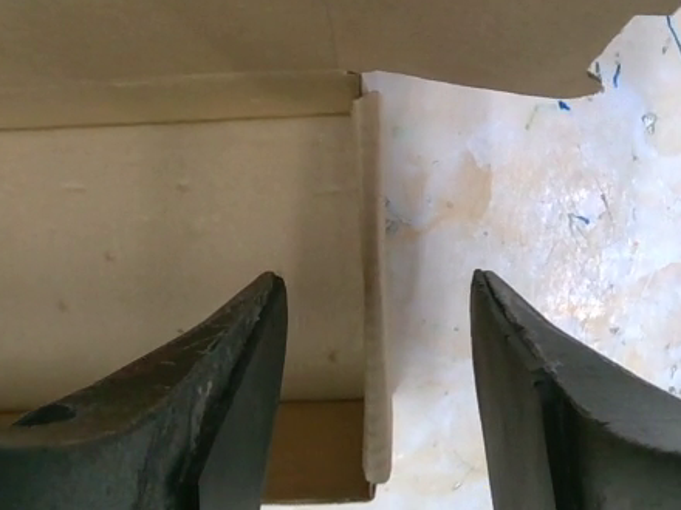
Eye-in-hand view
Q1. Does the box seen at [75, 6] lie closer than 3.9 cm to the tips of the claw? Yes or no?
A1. No.

